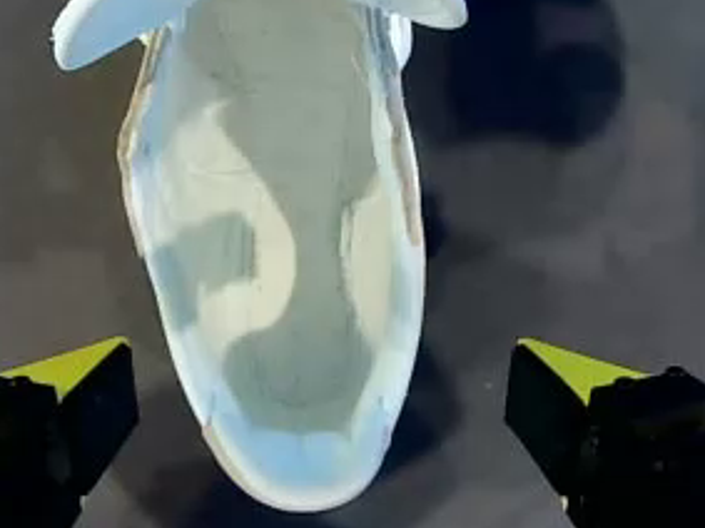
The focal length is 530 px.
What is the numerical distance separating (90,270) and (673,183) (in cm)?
31.8

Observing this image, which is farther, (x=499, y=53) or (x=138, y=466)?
(x=138, y=466)

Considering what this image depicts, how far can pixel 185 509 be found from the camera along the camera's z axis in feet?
0.87

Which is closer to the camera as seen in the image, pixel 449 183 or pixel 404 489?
pixel 449 183

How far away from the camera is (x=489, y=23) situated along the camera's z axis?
0.766 feet

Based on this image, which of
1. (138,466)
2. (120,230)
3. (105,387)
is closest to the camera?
(105,387)

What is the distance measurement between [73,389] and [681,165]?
0.31m

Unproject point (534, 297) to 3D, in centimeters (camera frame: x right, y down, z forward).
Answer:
(9.4, 2.0, 26.4)

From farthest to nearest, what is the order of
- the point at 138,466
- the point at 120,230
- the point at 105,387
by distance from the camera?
1. the point at 138,466
2. the point at 120,230
3. the point at 105,387

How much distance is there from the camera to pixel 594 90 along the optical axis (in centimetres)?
24.7

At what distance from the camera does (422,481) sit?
0.28 metres

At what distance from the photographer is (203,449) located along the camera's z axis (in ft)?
0.85

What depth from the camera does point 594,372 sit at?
85mm

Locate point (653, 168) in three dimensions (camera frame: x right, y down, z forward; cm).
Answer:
(17.1, -4.6, 26.0)

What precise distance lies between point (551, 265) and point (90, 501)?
0.29 meters

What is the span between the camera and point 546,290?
0.26 metres

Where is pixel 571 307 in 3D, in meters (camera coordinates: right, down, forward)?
(0.118, 0.028, 0.269)

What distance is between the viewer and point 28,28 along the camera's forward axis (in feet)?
0.68

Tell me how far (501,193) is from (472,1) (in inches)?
3.79

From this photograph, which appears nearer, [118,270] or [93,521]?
[118,270]

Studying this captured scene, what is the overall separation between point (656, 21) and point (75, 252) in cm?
33.9

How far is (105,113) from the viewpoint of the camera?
0.723ft

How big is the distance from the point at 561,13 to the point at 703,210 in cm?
15.1
